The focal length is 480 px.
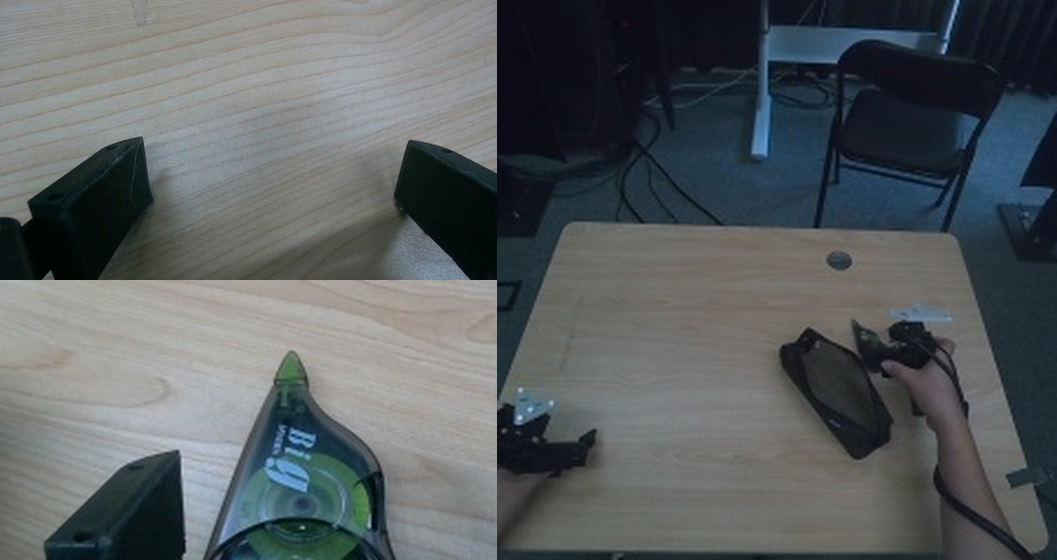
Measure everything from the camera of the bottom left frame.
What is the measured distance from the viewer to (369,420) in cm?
14.0

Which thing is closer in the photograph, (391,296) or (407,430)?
(407,430)

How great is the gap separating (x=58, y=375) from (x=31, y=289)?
2.01 inches

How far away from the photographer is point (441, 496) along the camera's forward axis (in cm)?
12.2

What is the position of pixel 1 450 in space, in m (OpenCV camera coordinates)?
(-0.075, 0.010, 0.153)

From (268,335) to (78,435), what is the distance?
0.227 ft

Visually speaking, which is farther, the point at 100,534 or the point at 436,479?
the point at 436,479

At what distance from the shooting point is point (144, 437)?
0.148 m

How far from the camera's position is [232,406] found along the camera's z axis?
0.151 meters

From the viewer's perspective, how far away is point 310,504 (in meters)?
0.111

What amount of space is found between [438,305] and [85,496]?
13.0 centimetres

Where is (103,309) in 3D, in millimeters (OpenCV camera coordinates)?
(-53, -40, 187)

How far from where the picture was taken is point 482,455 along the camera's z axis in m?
0.128

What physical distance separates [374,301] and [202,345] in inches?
2.45

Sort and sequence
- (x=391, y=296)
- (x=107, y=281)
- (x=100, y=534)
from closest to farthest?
(x=100, y=534)
(x=391, y=296)
(x=107, y=281)

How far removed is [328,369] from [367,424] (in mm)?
25

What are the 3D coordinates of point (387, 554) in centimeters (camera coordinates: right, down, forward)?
(3.1, 3.0, 10.2)

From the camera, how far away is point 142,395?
15.9 centimetres

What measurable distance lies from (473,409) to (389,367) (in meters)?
0.029

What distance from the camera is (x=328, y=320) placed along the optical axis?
0.549 feet

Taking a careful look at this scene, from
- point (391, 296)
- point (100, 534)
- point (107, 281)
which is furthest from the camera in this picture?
point (107, 281)

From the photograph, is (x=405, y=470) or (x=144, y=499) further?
(x=405, y=470)

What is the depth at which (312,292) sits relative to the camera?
0.580ft
